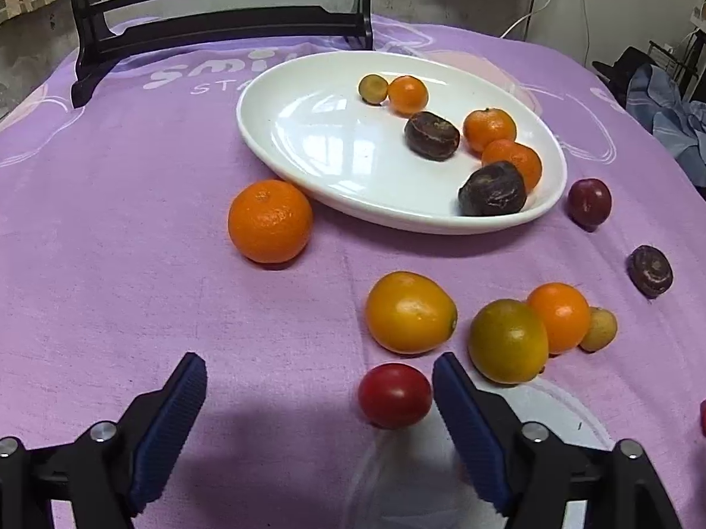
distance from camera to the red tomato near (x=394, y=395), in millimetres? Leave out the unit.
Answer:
135
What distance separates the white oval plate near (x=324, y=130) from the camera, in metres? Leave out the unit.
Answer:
0.273
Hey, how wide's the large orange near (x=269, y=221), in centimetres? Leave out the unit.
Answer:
4.4
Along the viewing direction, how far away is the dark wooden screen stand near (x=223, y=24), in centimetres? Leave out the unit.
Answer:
36.0
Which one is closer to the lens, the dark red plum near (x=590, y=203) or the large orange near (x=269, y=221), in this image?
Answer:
large orange
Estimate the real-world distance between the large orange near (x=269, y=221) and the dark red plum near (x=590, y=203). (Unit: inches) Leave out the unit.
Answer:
9.1
